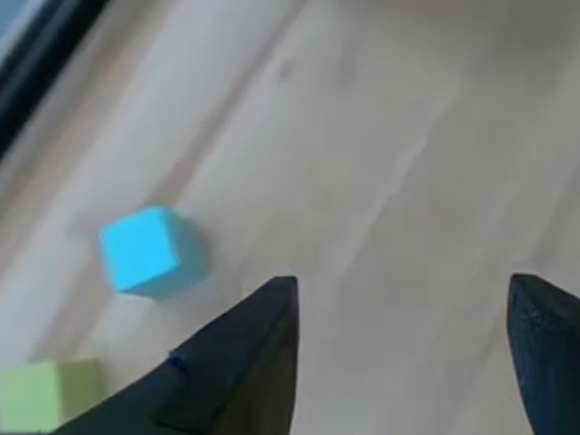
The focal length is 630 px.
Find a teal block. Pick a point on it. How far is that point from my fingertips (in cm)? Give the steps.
Where the fingertips would meet: pixel (412, 308), depth ~ 11.0 cm
Teal block: pixel (144, 250), depth ~ 26.1 cm
Ahead = object depth - fingertip depth = 26.1 - 11.0 = 15.1 cm
Right of the fingertips ~ -9.8 cm
Down from the fingertips ~ 0.2 cm
Straight-line distance = sqrt(ahead**2 + right**2 + down**2) = sqrt(15.1**2 + (-9.8)**2 + 0.2**2) = 18.0 cm
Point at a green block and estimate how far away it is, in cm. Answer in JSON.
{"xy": [49, 397], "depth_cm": 25.3}
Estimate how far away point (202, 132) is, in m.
0.30
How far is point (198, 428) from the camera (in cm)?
5.9
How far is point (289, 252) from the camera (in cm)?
28.0
